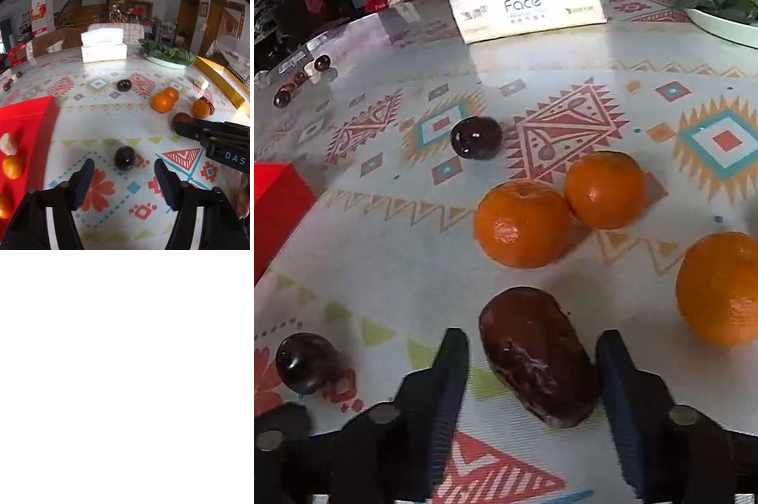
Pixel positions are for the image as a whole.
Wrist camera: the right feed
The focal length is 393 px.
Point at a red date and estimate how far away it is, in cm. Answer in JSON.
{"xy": [539, 356], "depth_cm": 10.7}
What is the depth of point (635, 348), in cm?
12.8
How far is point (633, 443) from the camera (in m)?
0.075
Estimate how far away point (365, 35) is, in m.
0.582
